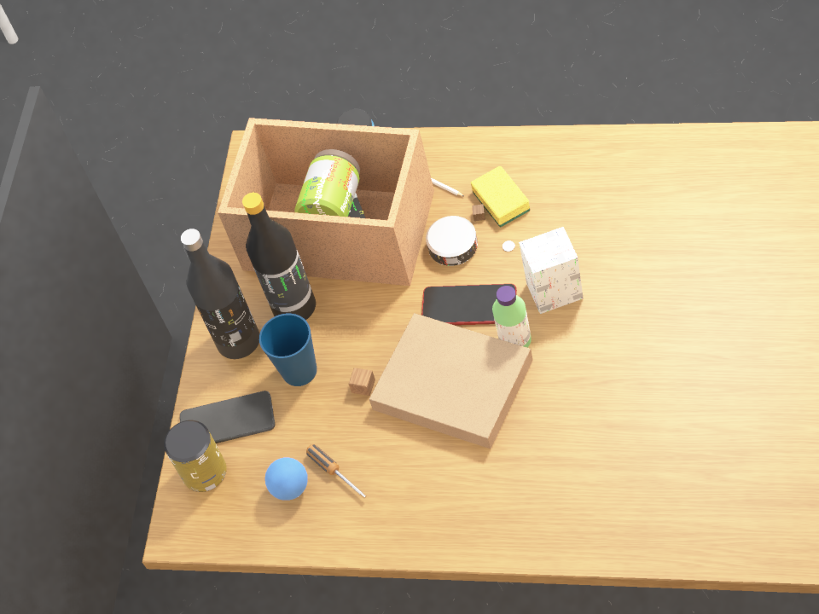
Input: Between the jar at <329, 184> and the bottle at <511, 317>, what's the distance?
Output: 38 cm.
Input: How far into the scene is pixel <285, 605>, counting from the camera?
Output: 336 cm.
Input: Estimate depth: the jar at <329, 184>.
Output: 276 cm.
Input: What's the 3D distance the block at <479, 212> to the ball at <286, 478>?
Output: 59 cm.
Input: camera to pixel <452, 317> distance pls
Output: 276 cm.
